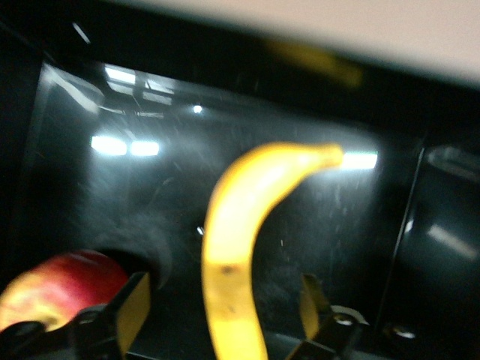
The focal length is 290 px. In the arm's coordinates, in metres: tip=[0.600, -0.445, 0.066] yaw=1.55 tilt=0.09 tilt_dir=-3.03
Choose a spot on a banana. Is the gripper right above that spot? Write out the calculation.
Banana: at (232, 248)
Spot straight below the gripper: (224, 292)
Error right in the image ~ 0.005 m
Error up in the image ~ 0.024 m
Image right, in the arm's axes = (cos(yaw), sin(yaw)) = (cos(1.55), sin(1.55)) = (0.021, 1.000)
Image up, in the arm's axes = (-sin(yaw), cos(yaw)) = (-1.000, 0.021)
Move = error right * image right + error up * image up = 0.005 * (0.021, 1.000) + 0.024 * (-1.000, 0.021) = (-0.024, 0.006) m
Target = tip + move = (0.600, -0.445) + (-0.024, 0.006) = (0.576, -0.439) m
Distance to move = sqrt((-0.024)**2 + 0.006**2) = 0.025 m
Lined up (within 0.02 m)? 0.025 >= 0.02, so no
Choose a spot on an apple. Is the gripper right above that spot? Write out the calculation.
Apple: at (61, 288)
Spot straight below the gripper: (224, 292)
Error right in the image ~ -0.095 m
Error up in the image ~ 0.003 m
Image right, in the arm's axes = (cos(yaw), sin(yaw)) = (cos(1.55), sin(1.55)) = (0.021, 1.000)
Image up, in the arm's axes = (-sin(yaw), cos(yaw)) = (-1.000, 0.021)
Move = error right * image right + error up * image up = -0.095 * (0.021, 1.000) + 0.003 * (-1.000, 0.021) = (-0.005, -0.095) m
Target = tip + move = (0.600, -0.445) + (-0.005, -0.095) = (0.595, -0.540) m
Distance to move = sqrt((-0.005)**2 + (-0.095)**2) = 0.095 m
Lined up (within 0.02 m)? 0.095 >= 0.02, so no
